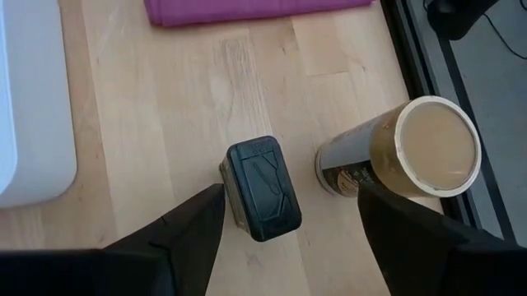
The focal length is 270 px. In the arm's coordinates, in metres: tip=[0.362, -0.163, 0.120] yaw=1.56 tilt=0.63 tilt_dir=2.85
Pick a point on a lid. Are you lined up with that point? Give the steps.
Lid: pixel (438, 139)
Spot straight below the gripper: (266, 200)
Offset right in the picture ≈ 0.094 m
Offset up in the picture ≈ 0.034 m
Picture right, in the arm's axes = (cos(yaw), sin(yaw)) = (cos(1.56), sin(1.56)) = (0.011, 1.000)
Picture up, in the arm's axes = (-sin(yaw), cos(yaw)) = (-1.000, 0.011)
Move = offset right × picture right + offset up × picture up = 0.094 × (0.011, 1.000) + 0.034 × (-1.000, 0.011) = (-0.033, 0.094) m
Goal = tip + move = (0.362, -0.163) + (-0.033, 0.094) = (0.329, -0.069) m
Length of the move = √((-0.033)² + 0.094²) = 0.100 m
Lined up (within 0.02 m)? 0.100 ≥ 0.02, so no
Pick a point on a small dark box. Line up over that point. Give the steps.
Small dark box: pixel (258, 186)
Spot straight below the gripper: (266, 200)
Offset right in the picture ≈ -0.005 m
Offset up in the picture ≈ 0.008 m
Picture right, in the arm's axes = (cos(yaw), sin(yaw)) = (cos(1.56), sin(1.56)) = (0.011, 1.000)
Picture up, in the arm's axes = (-sin(yaw), cos(yaw)) = (-1.000, 0.011)
Move = offset right × picture right + offset up × picture up = -0.005 × (0.011, 1.000) + 0.008 × (-1.000, 0.011) = (-0.008, -0.005) m
Goal = tip + move = (0.362, -0.163) + (-0.008, -0.005) = (0.354, -0.168) m
Length of the move = √((-0.008)² + (-0.005)²) = 0.009 m
Lined up before the move (within 0.02 m)? 0.009 < 0.02, so yes
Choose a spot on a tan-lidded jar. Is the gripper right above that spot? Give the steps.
Tan-lidded jar: pixel (410, 151)
Spot straight below the gripper: (266, 200)
Offset right in the picture ≈ 0.074 m
Offset up in the picture ≈ 0.026 m
Picture right, in the arm's axes = (cos(yaw), sin(yaw)) = (cos(1.56), sin(1.56)) = (0.011, 1.000)
Picture up, in the arm's axes = (-sin(yaw), cos(yaw)) = (-1.000, 0.011)
Move = offset right × picture right + offset up × picture up = 0.074 × (0.011, 1.000) + 0.026 × (-1.000, 0.011) = (-0.025, 0.074) m
Goal = tip + move = (0.362, -0.163) + (-0.025, 0.074) = (0.337, -0.089) m
Length of the move = √((-0.025)² + 0.074²) = 0.078 m
Lined up (within 0.02 m)? 0.078 ≥ 0.02, so no
